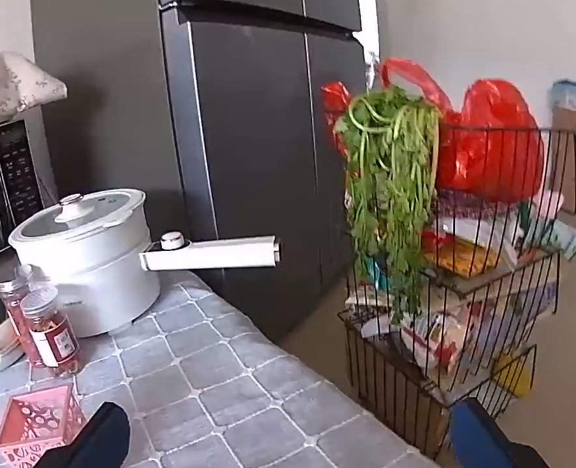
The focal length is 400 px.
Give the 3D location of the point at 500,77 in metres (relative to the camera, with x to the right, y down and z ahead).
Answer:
(1.354, -1.069, 2.198)

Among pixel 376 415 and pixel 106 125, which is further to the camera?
pixel 106 125

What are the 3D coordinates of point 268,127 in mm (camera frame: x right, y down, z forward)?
(-43, -234, 851)

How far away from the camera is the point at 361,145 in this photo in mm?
409

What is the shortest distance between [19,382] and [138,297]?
9.21 inches

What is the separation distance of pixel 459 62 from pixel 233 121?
7.275 ft

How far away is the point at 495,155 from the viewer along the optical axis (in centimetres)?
39.3

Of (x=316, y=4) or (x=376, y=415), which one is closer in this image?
(x=376, y=415)

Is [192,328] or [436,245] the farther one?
[192,328]

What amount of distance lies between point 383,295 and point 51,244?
0.50 meters

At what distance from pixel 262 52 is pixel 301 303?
646 mm

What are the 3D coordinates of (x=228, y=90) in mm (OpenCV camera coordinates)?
(-111, -276, 724)

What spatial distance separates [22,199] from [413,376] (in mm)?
794

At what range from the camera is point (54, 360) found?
45.7 centimetres

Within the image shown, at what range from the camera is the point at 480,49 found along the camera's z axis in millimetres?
2211

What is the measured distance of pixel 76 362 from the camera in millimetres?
484

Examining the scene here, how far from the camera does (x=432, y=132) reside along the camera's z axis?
0.39 meters

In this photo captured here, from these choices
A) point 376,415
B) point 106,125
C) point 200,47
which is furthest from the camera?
point 106,125

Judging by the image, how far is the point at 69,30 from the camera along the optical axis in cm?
77.2

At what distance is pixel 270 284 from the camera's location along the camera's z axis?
0.93m

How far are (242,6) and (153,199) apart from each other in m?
0.44

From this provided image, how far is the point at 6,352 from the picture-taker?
472 millimetres

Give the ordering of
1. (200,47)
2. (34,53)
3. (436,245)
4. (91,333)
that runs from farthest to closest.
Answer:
(34,53)
(200,47)
(91,333)
(436,245)
